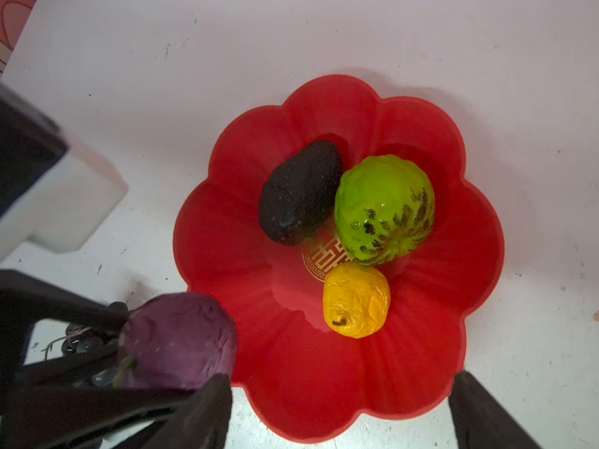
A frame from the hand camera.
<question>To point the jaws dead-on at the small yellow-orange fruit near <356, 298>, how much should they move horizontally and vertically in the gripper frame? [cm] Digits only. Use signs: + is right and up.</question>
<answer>(1, -5)</answer>
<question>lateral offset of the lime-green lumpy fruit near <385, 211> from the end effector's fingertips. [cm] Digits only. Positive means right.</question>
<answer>3</answer>
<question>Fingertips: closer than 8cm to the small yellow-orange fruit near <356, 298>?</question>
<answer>Nope.</answer>
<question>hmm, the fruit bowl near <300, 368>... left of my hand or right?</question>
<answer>left</answer>
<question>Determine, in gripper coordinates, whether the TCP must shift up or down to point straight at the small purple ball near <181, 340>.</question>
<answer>down</answer>
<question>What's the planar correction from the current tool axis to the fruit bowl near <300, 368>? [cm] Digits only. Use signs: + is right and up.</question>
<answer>(-3, -12)</answer>
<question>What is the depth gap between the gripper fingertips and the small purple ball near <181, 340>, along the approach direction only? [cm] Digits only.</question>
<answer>5</answer>
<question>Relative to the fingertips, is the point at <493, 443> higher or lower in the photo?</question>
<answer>Lower.</answer>
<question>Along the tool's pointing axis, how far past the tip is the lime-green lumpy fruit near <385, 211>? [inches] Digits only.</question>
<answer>4</answer>
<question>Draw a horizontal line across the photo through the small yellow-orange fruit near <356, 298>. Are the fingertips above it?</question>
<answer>Nope.</answer>
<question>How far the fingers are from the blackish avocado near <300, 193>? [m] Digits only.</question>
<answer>0.16</answer>
